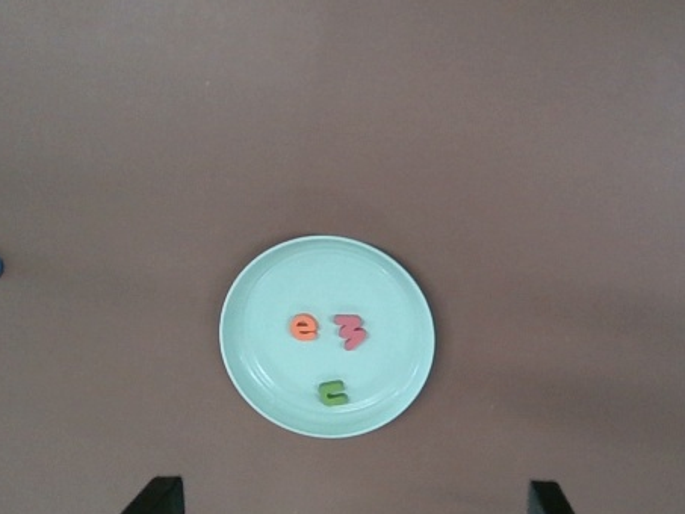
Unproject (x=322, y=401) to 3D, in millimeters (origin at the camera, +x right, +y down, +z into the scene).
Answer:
(-19, 142, 573)

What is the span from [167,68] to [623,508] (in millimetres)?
610

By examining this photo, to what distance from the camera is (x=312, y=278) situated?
550 mm

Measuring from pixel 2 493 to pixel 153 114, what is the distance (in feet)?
1.462

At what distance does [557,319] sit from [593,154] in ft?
0.505

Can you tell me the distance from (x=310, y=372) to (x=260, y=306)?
0.081 metres

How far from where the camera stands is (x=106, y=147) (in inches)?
21.83

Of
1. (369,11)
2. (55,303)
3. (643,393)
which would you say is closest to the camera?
(369,11)

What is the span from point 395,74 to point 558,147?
0.509 ft

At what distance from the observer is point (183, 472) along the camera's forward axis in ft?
2.037

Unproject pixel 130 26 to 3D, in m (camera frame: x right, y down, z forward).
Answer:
(-0.181, -0.198, 0.528)

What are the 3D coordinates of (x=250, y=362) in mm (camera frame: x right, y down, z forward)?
(-88, 102, 572)

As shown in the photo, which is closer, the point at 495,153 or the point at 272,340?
the point at 495,153

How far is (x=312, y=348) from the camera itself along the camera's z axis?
1.858ft

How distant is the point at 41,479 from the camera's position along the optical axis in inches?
25.39

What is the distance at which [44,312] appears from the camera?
0.600 metres

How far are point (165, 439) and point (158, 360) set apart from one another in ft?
0.286

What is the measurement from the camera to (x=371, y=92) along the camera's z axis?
512mm

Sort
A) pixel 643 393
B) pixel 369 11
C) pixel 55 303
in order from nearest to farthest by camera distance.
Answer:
pixel 369 11 < pixel 643 393 < pixel 55 303

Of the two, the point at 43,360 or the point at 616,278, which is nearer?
the point at 616,278

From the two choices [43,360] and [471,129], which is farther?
[43,360]

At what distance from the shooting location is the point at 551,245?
51.8 cm

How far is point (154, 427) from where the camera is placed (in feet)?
2.012
